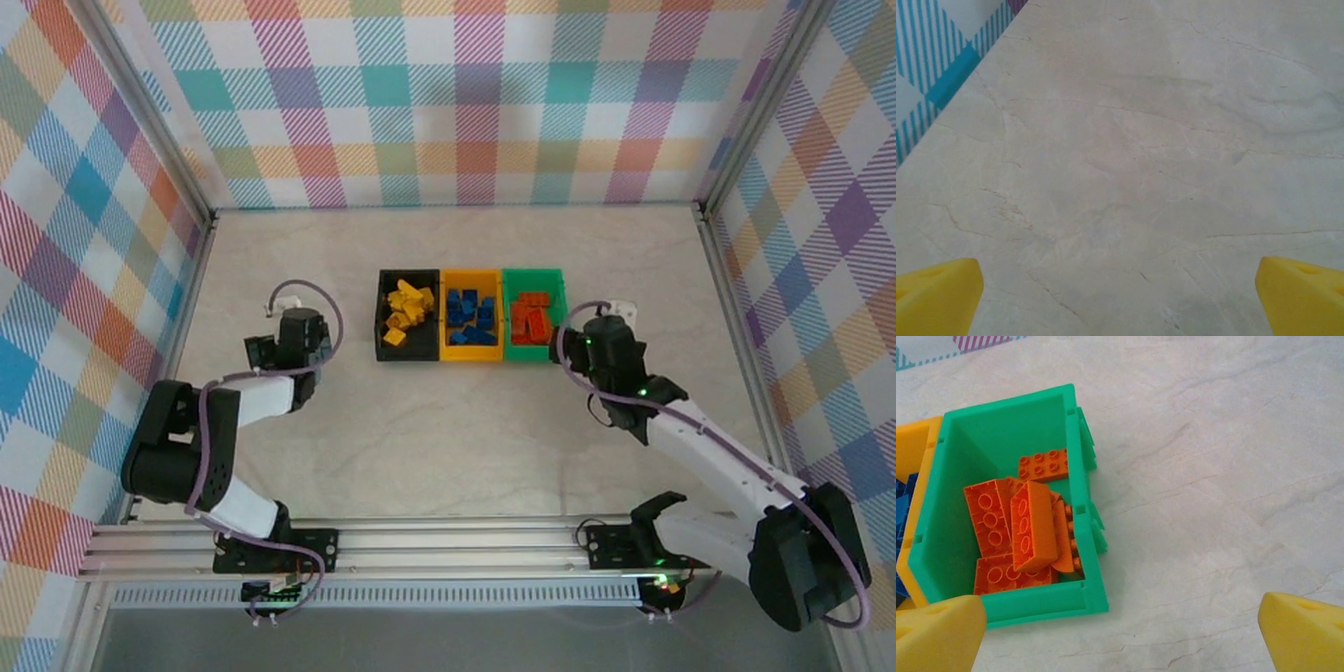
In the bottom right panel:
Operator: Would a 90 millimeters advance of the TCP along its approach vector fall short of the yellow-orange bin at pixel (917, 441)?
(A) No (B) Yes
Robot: B
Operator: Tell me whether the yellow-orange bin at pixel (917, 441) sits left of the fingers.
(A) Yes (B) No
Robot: A
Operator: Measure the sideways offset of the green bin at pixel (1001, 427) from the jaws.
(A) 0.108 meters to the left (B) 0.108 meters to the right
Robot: A
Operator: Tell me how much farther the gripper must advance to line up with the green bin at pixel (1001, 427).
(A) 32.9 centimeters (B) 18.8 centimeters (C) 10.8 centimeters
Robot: B
